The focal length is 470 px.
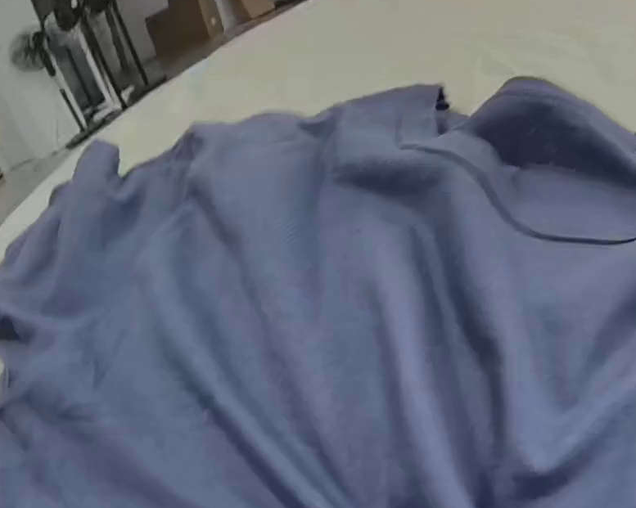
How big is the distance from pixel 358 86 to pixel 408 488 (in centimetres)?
29.6

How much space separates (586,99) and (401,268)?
0.18 metres

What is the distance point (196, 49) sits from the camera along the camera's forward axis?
4519mm

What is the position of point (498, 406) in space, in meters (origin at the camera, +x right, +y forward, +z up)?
(0.061, 0.146, -0.052)

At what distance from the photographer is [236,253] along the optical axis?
0.24 m

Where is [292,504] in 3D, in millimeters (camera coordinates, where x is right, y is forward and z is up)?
(-14, 158, -91)

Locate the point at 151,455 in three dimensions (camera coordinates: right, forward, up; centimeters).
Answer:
(-8.1, 19.3, -8.3)

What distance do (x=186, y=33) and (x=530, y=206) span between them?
17.739ft

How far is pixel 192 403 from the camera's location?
0.666ft

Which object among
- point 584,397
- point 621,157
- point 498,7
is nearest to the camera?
point 584,397

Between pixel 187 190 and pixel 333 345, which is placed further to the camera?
pixel 187 190

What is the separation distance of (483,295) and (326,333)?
0.07 metres

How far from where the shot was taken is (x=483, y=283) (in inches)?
6.79

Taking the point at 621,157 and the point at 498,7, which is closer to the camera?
the point at 621,157

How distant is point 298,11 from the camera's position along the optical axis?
2.401ft

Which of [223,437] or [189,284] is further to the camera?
[189,284]

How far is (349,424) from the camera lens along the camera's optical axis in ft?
0.55

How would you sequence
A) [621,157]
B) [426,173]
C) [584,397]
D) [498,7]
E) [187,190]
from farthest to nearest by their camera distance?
1. [498,7]
2. [187,190]
3. [426,173]
4. [621,157]
5. [584,397]

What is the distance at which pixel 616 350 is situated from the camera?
144 mm

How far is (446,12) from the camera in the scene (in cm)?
50.6

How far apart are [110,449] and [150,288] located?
8.5 cm

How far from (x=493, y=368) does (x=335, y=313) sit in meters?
0.07

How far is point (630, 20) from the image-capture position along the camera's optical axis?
0.41 meters
